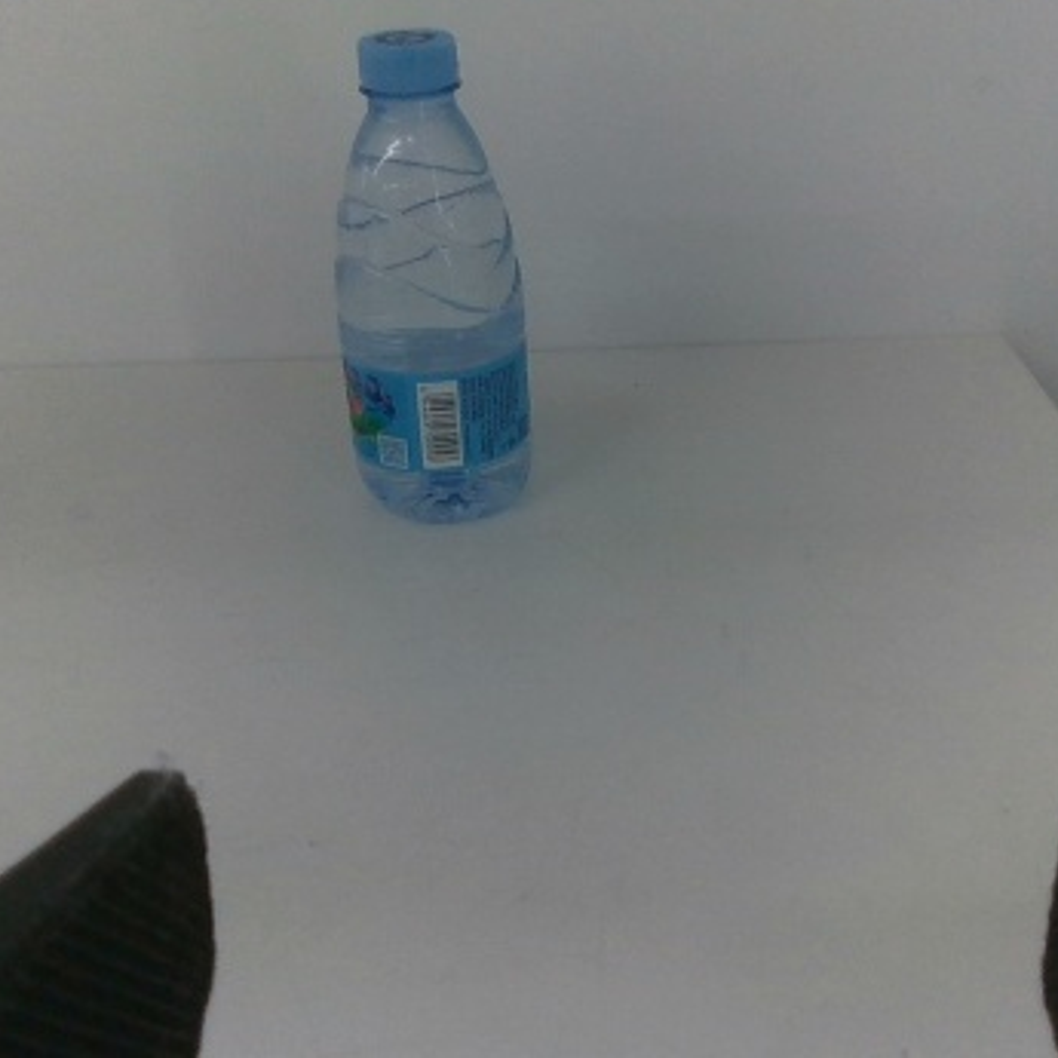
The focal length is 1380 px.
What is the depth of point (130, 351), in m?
0.638
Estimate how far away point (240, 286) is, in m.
0.623
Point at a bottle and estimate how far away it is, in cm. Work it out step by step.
Location: (424, 271)
Edges: (407, 33), (448, 519)
Apparent size = √((448 - 407)² + (519 - 33)²) = 488 px
Real size ≈ 16.6 cm
Distance from the camera = focal length · real size / apparent size = 1380 · 16.6 / 488 = 46.9 cm
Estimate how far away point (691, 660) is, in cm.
42.7
